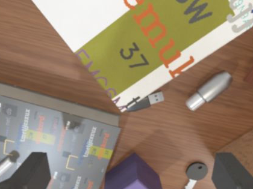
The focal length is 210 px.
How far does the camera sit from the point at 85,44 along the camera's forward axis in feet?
0.310

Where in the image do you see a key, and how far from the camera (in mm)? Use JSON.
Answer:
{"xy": [194, 175], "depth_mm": 209}

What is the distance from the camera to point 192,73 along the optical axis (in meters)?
0.175

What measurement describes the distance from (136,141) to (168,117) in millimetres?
37

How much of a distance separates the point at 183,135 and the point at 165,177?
0.171ft

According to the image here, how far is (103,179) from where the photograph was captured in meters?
0.211

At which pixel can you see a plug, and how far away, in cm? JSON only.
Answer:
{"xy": [147, 101], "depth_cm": 16.9}

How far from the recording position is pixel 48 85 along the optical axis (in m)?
0.175

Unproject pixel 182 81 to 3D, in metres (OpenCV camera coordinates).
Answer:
(0.047, -0.010, 0.177)

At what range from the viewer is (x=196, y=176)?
20.9cm

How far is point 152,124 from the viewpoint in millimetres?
190

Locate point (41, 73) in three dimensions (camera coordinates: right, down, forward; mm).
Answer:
(-68, -17, 171)

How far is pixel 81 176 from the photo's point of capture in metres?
0.180

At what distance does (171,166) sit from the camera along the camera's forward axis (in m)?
0.207

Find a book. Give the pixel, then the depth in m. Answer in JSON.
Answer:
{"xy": [18, 129], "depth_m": 0.162}
